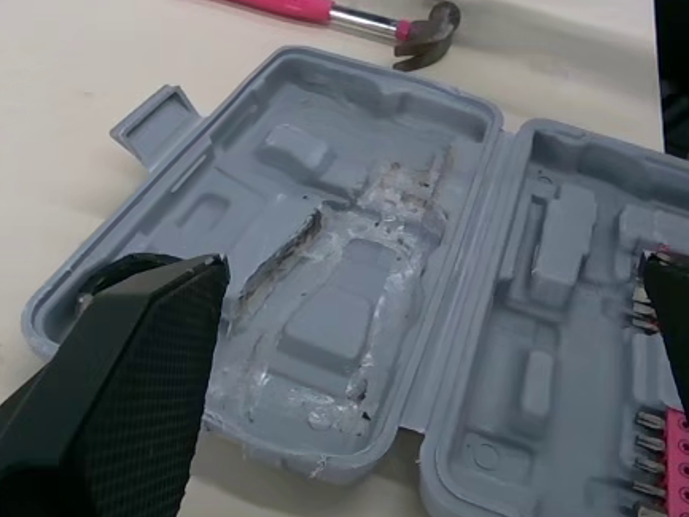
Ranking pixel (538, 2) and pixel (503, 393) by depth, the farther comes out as pixel (538, 2).
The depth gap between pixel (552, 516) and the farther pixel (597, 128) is 0.155 meters.
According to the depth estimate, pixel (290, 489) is 0.183 meters from the camera.
